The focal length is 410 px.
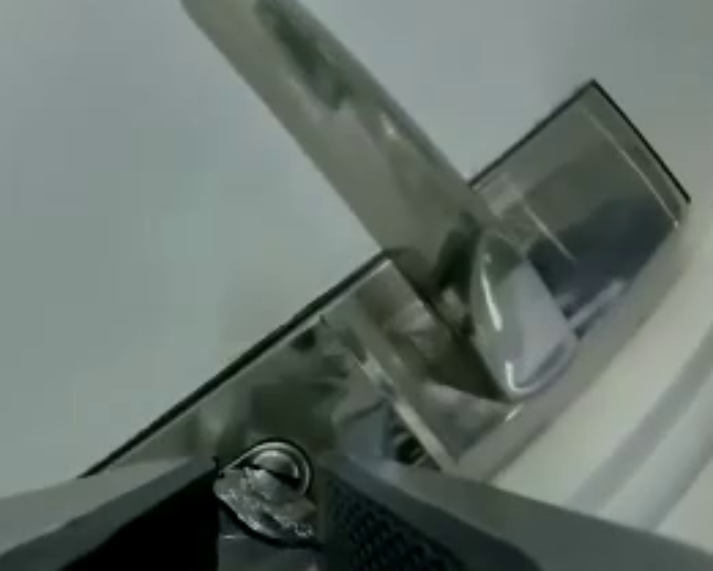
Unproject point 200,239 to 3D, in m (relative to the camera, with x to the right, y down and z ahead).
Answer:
(-0.055, -0.017, 0.140)

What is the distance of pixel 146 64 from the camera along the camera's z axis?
5.77 inches

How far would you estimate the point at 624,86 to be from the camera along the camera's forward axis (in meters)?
0.17

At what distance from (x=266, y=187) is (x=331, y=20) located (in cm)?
8.3

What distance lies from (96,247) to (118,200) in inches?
0.79

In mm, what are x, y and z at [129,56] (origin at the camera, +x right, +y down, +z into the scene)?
(-95, -101, 146)

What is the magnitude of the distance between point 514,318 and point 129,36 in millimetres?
187

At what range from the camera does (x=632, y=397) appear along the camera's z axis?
12.8 cm

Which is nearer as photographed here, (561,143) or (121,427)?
(121,427)

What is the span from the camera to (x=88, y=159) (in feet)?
0.45

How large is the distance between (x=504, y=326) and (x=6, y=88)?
0.22 meters

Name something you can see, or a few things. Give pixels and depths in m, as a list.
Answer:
- key (271,490): 0.130 m
- handle (318,121): 0.086 m

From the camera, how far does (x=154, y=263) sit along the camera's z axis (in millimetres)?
137

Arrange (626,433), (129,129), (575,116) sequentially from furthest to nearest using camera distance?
1. (575,116)
2. (129,129)
3. (626,433)

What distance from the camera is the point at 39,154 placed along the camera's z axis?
0.14m

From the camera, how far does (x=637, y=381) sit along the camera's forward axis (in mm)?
132

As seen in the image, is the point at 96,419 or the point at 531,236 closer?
the point at 96,419

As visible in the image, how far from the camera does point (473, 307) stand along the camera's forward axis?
0.08m
